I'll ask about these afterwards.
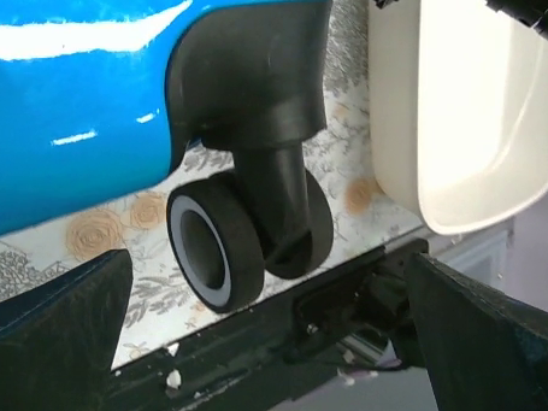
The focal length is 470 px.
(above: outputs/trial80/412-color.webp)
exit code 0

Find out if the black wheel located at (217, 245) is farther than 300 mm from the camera nope
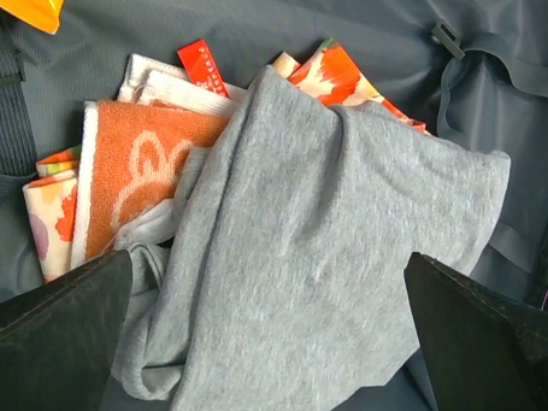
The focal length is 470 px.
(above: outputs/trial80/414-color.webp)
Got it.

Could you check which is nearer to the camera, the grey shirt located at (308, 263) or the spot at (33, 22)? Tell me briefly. That's the spot at (33, 22).
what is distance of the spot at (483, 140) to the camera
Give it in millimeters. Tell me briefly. It's about 353 mm away.
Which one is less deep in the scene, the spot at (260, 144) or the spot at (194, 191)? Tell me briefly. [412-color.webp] The nearer one is the spot at (260, 144).
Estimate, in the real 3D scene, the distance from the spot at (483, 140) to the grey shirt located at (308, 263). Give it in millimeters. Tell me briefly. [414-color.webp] That's roughly 192 mm.
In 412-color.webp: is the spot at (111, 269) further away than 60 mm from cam yep
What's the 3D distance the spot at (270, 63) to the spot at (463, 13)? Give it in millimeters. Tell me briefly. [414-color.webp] Roughly 166 mm.
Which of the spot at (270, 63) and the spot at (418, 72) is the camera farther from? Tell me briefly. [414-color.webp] the spot at (418, 72)
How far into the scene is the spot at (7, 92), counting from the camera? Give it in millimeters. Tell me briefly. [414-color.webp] About 215 mm from the camera.
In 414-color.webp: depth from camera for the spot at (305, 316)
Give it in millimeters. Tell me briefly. Roughly 262 mm from the viewpoint.
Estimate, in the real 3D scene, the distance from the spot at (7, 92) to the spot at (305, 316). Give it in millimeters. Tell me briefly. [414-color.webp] ~186 mm
